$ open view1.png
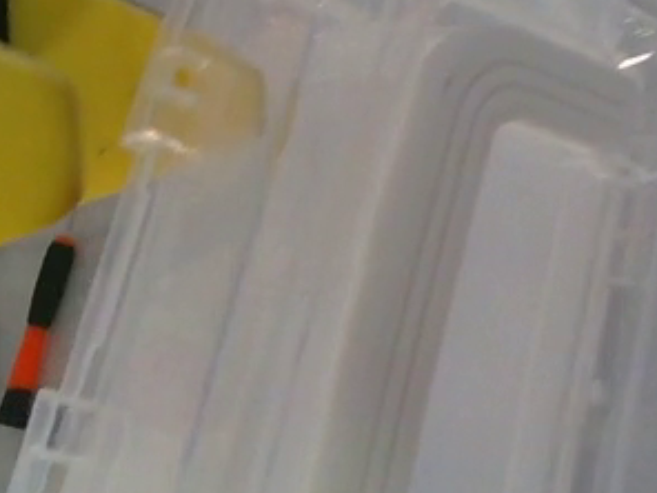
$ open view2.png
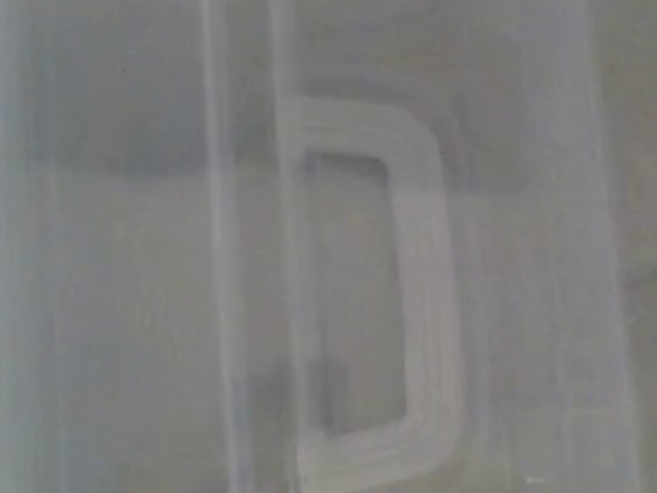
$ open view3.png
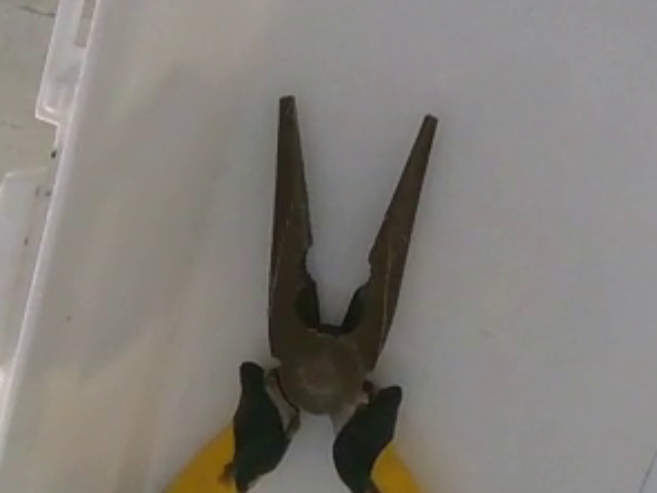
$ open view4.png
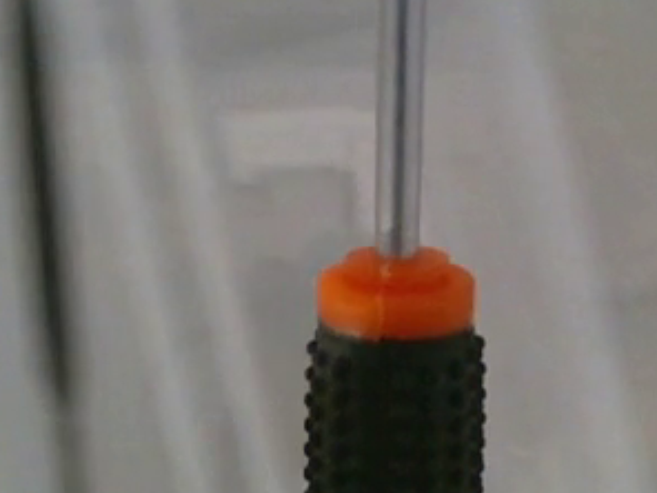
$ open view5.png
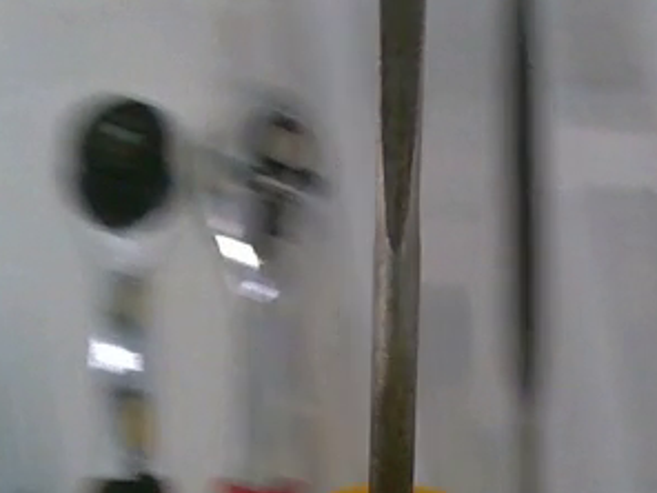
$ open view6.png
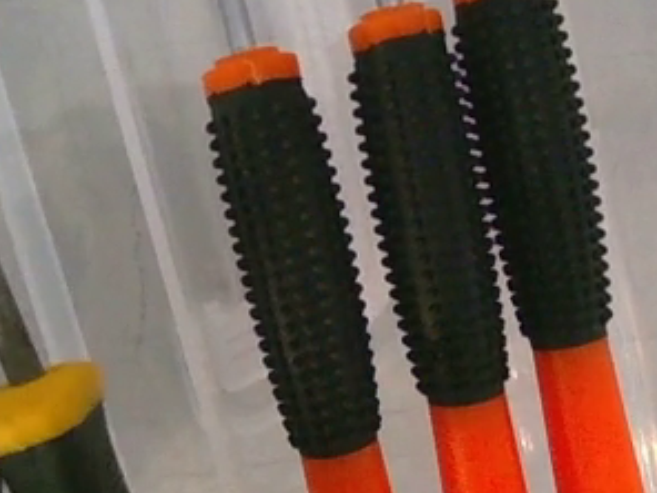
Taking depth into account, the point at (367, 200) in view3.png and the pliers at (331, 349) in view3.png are 34 mm apart.
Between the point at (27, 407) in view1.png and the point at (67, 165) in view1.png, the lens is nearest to the point at (67, 165) in view1.png.
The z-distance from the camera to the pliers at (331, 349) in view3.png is 191 mm.
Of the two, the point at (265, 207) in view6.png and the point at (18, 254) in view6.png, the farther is the point at (18, 254) in view6.png.
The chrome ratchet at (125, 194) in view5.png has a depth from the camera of 189 mm.
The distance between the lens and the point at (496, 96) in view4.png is 275 mm.
